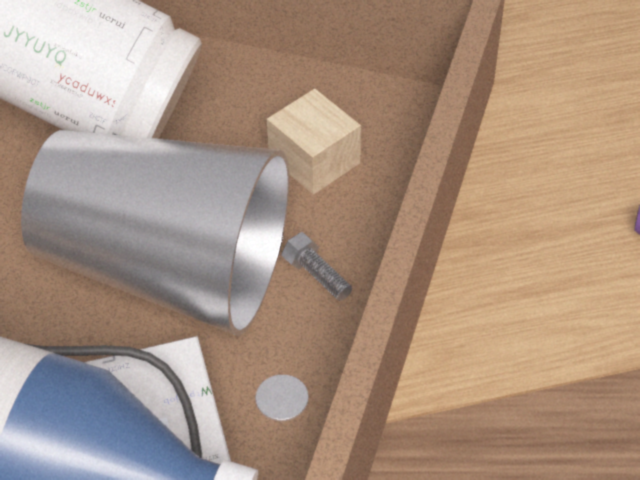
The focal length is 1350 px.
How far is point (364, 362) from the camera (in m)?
0.556
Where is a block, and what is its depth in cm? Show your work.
Position in the image: (315, 140)
Endpoints: (291, 103), (340, 175)
Apparent size = √((340 - 291)² + (175 - 103)²) = 87 px
Real size ≈ 4.6 cm
Distance from the camera = focal length × real size / apparent size = 1350 × 4.6 / 87 = 71.4 cm
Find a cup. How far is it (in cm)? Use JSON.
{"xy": [162, 219], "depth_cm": 59.9}
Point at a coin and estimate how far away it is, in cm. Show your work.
Position in the image: (282, 398)
Endpoints: (256, 398), (307, 398)
Apparent size = 307 - 256 = 51 px
Real size ≈ 2.4 cm
Distance from the camera = focal length × real size / apparent size = 1350 × 2.4 / 51 = 63.5 cm
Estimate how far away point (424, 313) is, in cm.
66.3
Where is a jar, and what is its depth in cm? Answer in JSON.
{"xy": [94, 64], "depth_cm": 64.0}
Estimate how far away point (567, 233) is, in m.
0.694
